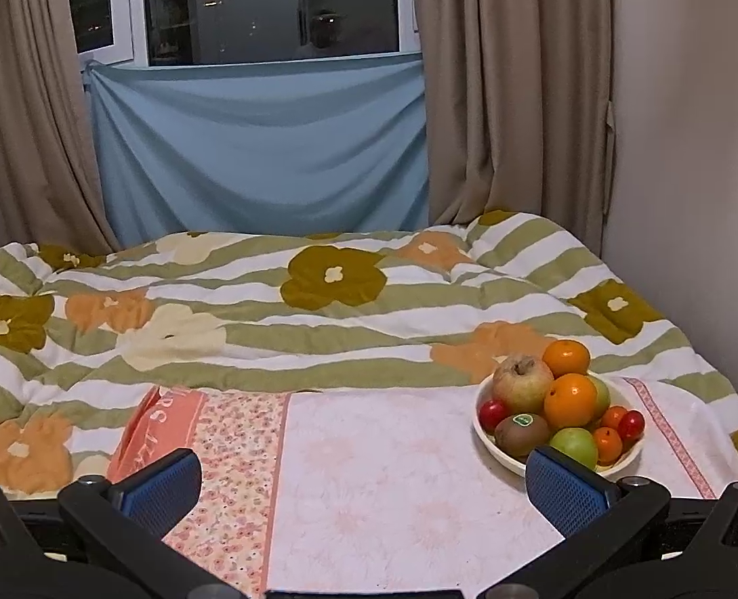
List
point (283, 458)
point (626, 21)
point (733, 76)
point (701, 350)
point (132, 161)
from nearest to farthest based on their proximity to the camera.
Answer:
point (283, 458)
point (733, 76)
point (701, 350)
point (626, 21)
point (132, 161)

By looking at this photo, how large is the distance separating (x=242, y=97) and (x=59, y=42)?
0.66m

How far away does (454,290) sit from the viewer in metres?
1.13

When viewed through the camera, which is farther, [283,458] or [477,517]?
[283,458]

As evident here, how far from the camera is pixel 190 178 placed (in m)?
1.64

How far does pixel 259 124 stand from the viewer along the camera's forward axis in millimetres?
1596

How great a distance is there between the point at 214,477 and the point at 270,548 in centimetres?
11.2

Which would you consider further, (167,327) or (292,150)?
(292,150)

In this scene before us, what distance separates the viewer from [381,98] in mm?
1598

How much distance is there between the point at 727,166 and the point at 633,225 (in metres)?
0.48

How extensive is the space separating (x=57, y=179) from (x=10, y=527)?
5.584 feet

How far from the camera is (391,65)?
1547 millimetres

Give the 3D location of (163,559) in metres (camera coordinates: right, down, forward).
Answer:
(-0.033, 0.041, 0.067)

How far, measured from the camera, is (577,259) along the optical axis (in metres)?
1.26

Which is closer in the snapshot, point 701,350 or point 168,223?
point 701,350

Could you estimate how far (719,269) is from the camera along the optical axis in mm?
1066

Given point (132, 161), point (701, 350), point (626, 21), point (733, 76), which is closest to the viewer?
point (733, 76)

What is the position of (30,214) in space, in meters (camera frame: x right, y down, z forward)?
(-1.157, -0.313, 1.442)

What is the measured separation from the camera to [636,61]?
127.5 centimetres

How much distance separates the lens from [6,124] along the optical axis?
1269mm

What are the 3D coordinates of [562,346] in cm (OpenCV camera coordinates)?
(22.6, 5.2, 55.9)

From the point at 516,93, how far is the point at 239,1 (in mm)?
947

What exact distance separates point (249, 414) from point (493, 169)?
110.8cm
